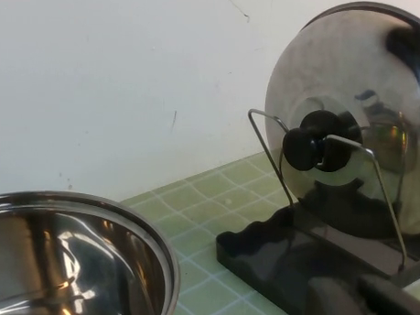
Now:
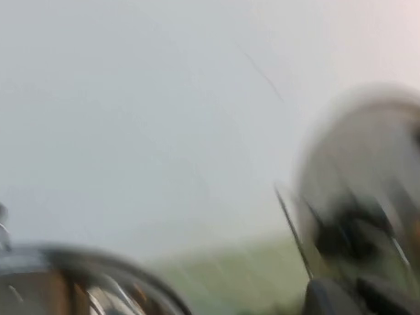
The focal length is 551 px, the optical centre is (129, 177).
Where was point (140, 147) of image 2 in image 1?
[94, 78]
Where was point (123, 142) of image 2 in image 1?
[75, 74]
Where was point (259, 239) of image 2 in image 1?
[231, 155]
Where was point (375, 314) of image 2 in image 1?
on the gripper
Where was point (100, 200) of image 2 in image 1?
[61, 139]
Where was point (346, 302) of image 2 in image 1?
on the gripper
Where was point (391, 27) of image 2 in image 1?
out of view
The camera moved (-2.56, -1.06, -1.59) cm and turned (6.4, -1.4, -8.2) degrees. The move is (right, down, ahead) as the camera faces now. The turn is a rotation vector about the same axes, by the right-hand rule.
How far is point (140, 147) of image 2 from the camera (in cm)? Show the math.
Match in image 1: (94, 78)
Lens distortion: small
Corrected for the turn = (94, 78) rotated by (-6.4, 1.4, 8.2) degrees = (118, 137)
Disparity in x = 118 − 140 = -22 px
Pixels from centre = 118 − 129 = -11 px
Depth = (focal length × move right − pixels from centre × move ahead) ÷ disparity = (551 × (-2.56) − (-11) × (-1.59)) ÷ (-22) = (-1410.56 − 17.49) ÷ (-22) = -1428.05 ÷ (-22) = 64.9 cm
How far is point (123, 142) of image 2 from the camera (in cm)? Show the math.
Match in image 1: (75, 74)
Lens distortion: small
Corrected for the turn = (75, 74) rotated by (-6.4, 1.4, 8.2) degrees = (100, 131)
Disparity in x = 100 − 123 = -23 px
Pixels from centre = 100 − 129 = -29 px
Depth = (focal length × move right − pixels from centre × move ahead) ÷ disparity = (551 × (-2.56) − (-29) × (-1.59)) ÷ (-23) = (-1410.56 − 46.11) ÷ (-23) = -1456.67 ÷ (-23) = 63.3 cm
